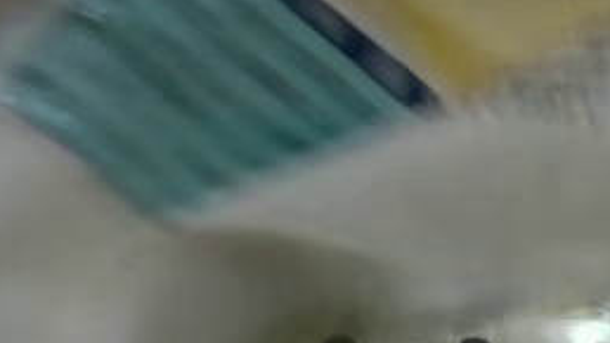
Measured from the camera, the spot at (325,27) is 13.1 cm away.
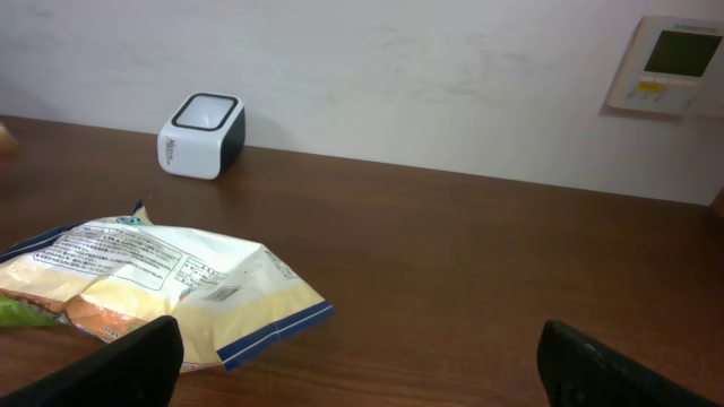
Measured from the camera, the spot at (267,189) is 50.8 cm away.
